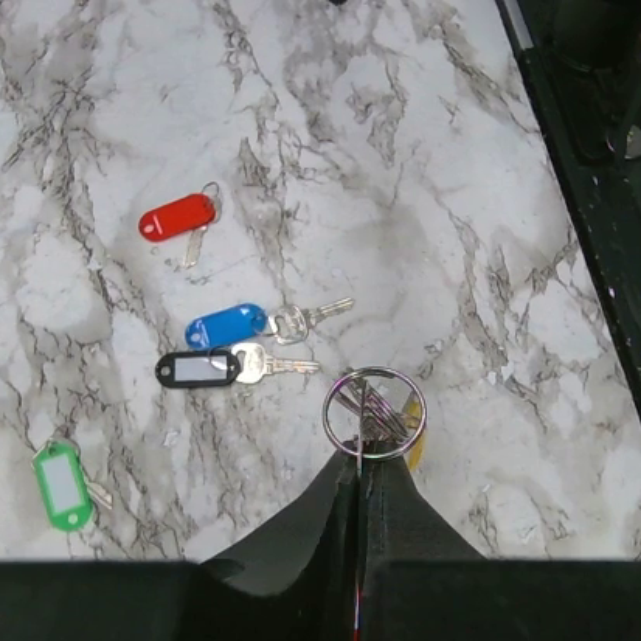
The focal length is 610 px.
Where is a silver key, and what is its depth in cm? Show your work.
Pixel: (258, 363)
Opposite edges: (241, 363), (317, 363)
Span in pixels = 317 - 241 = 76 px
Real span ≈ 4.5 cm
Depth = focal length · real span / span in pixels = 610 · 4.5 / 76 = 36.1 cm
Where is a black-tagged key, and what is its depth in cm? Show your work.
Pixel: (213, 368)
Opposite edges: (155, 371), (240, 367)
Span in pixels = √((240 - 155)² + (371 - 367)²) = 85 px
Real span ≈ 5.0 cm
Depth = focal length · real span / span in pixels = 610 · 5.0 / 85 = 35.9 cm
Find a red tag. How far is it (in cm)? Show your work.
Pixel: (190, 213)
Opposite edges: (140, 232), (213, 203)
Span in pixels = √((213 - 140)² + (232 - 203)²) = 79 px
Real span ≈ 4.9 cm
Depth = focal length · real span / span in pixels = 610 · 4.9 / 79 = 37.8 cm
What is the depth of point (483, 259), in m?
0.397
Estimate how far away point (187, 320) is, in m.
0.366
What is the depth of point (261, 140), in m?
0.412
